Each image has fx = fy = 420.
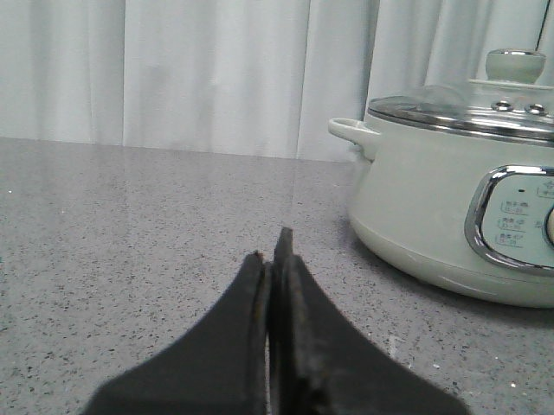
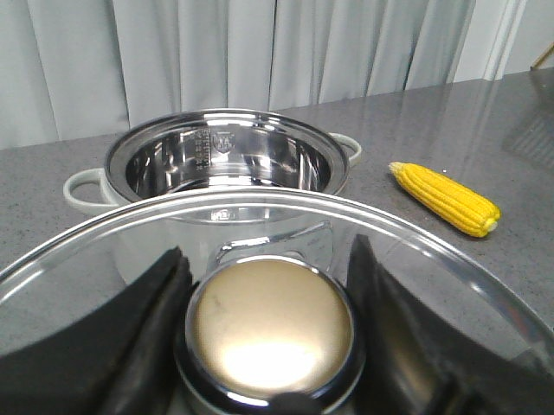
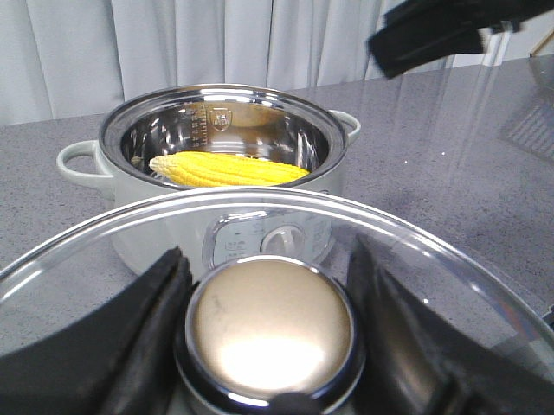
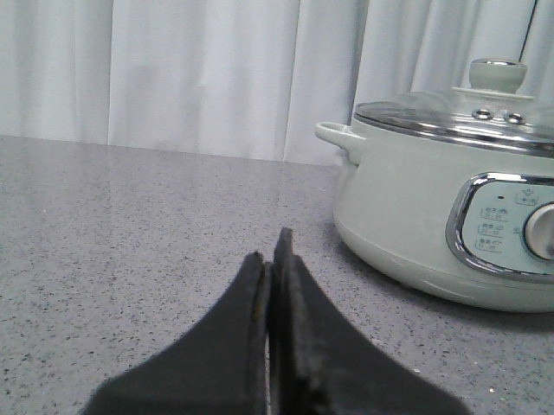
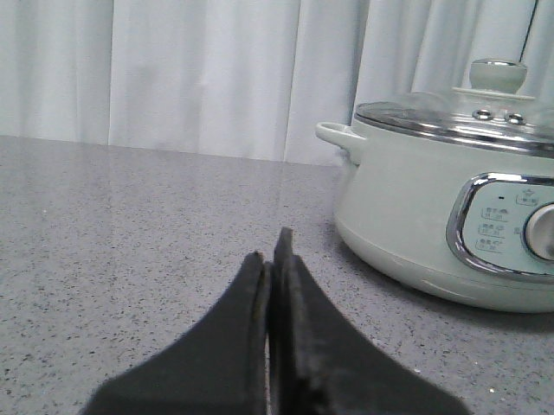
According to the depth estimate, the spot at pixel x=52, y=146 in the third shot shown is 63.0cm from the camera.
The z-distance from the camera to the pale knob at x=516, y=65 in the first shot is 36.0cm.
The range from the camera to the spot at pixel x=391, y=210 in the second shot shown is 59.4cm.
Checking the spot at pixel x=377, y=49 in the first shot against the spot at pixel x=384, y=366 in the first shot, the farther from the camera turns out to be the spot at pixel x=377, y=49 in the first shot.
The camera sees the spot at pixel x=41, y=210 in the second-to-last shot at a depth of 44.6cm.
